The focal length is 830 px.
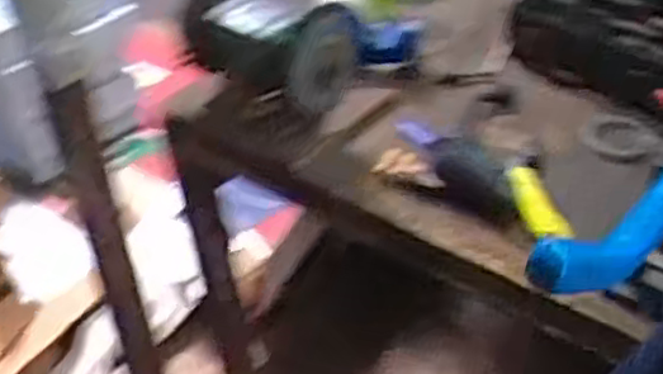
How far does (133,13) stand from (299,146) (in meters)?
1.42

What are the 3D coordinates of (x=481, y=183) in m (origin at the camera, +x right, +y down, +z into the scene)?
(0.189, -0.005, 1.043)

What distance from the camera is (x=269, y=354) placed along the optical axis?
1.82 metres

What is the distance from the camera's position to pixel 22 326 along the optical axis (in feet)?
5.73

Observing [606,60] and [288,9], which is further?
[606,60]

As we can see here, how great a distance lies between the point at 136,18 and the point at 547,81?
147.6 cm

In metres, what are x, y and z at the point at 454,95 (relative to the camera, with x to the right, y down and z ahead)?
(0.187, -0.139, 1.259)

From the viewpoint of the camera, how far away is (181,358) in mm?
1776

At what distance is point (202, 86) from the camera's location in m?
1.25

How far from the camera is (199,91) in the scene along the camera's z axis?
126.2cm

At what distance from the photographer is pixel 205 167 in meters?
1.22

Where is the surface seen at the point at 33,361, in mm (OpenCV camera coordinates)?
(-619, 364, 1760)

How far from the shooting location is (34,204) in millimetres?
2041

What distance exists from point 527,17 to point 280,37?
0.41 metres

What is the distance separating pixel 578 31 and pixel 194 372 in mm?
1073

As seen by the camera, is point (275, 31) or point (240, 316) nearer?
point (275, 31)

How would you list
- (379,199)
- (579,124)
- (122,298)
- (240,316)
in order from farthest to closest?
1. (240,316)
2. (122,298)
3. (579,124)
4. (379,199)

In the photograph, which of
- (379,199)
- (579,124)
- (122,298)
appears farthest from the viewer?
(122,298)

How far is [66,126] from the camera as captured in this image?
126.3cm

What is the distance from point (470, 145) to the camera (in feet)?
3.53

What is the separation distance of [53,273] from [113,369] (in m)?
0.30

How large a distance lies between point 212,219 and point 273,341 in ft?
1.02
